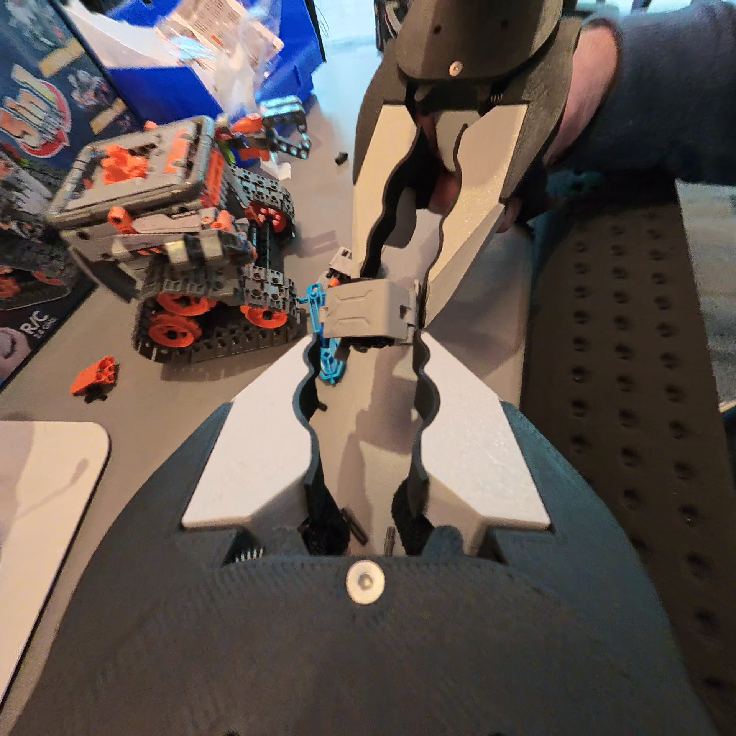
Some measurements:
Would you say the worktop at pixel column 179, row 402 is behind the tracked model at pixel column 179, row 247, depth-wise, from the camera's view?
Yep
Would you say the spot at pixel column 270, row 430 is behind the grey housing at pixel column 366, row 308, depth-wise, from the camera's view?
Nope
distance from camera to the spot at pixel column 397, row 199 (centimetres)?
17.0
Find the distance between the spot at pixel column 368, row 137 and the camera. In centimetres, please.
16.3
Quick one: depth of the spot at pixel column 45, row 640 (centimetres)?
18.3
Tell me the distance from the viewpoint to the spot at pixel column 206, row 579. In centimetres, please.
5.0
